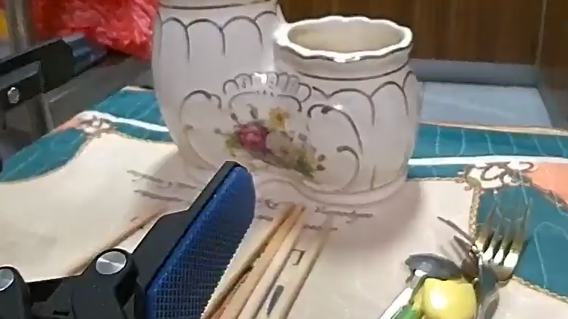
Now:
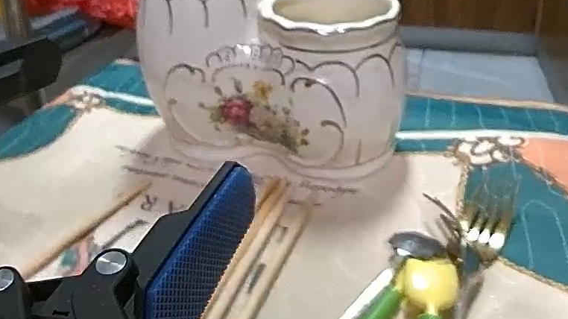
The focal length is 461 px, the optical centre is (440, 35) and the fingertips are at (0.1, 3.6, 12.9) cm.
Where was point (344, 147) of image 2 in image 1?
[359, 173]
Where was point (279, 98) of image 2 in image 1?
[296, 124]
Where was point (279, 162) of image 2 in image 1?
[295, 189]
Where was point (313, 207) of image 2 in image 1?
[329, 232]
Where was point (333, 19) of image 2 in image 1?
[349, 47]
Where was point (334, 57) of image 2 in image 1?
[350, 84]
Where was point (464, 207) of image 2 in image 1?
[477, 230]
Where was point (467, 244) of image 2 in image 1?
[482, 263]
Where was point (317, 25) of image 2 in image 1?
[333, 53]
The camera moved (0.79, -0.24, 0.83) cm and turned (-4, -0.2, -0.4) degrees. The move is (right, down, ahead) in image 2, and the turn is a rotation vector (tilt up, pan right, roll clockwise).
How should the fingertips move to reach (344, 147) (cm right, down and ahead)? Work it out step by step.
In image 1: (359, 173)
Lens distortion: small
With the camera's turn undone = (359, 173) rotated by (4, 0.2, 0.4) degrees = (361, 138)
Disparity in x = 361 - 344 = 17 px
Pixels from centre = 361 - 440 = -79 px
Depth = (focal length * move right - pixels from centre * move ahead) / disparity = (461 * 0.79 - (-79) * 0.83) / 17 = (364.19 - (-65.57)) / 17 = 429.76 / 17 = 25.3 cm
Right of the camera ~ -5.5 cm
Down from the camera ~ 6.4 cm
Offset = (right, down, depth) - fingertips = (-5.5, 6.4, 25.3) - (0.1, 3.6, 12.9) = (-5.6, 2.8, 12.4) cm
Between the fingers? no
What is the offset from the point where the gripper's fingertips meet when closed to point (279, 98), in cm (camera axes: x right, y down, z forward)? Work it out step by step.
In image 1: (296, 124)
Lens distortion: small
With the camera's turn undone = (296, 124) rotated by (4, 0.2, 0.4) degrees = (299, 90)
Disparity in x = 299 - 279 = 20 px
Pixels from centre = 299 - 440 = -141 px
Depth = (focal length * move right - pixels from centre * move ahead) / disparity = (461 * 0.79 - (-141) * 0.83) / 20 = (364.19 - (-117.03)) / 20 = 481.22 / 20 = 24.1 cm
Right of the camera ~ -8.8 cm
Down from the camera ~ 3.5 cm
Offset = (right, down, depth) - fingertips = (-8.8, 3.5, 24.1) - (0.1, 3.6, 12.9) = (-8.9, -0.1, 11.2) cm
Between the fingers? no
